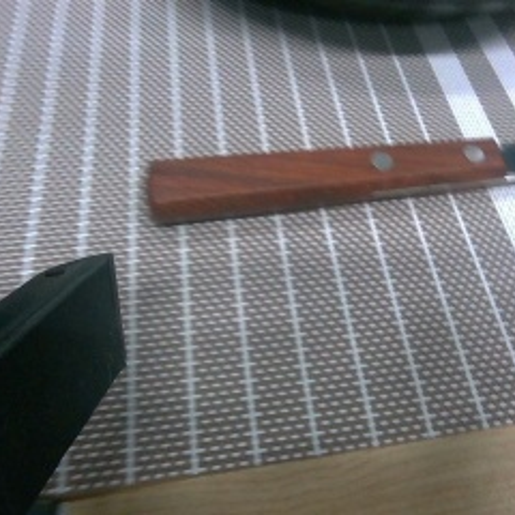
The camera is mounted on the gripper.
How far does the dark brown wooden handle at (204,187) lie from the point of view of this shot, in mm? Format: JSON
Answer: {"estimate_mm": 119}
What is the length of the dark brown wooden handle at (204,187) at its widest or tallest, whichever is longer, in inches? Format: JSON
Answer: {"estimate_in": 4.0}
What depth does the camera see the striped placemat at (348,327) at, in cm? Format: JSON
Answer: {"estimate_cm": 11.5}
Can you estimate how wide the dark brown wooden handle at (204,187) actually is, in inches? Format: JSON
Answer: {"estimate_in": 0.6}
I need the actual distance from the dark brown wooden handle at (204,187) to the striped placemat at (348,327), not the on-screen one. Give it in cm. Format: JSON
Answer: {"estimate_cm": 5.1}
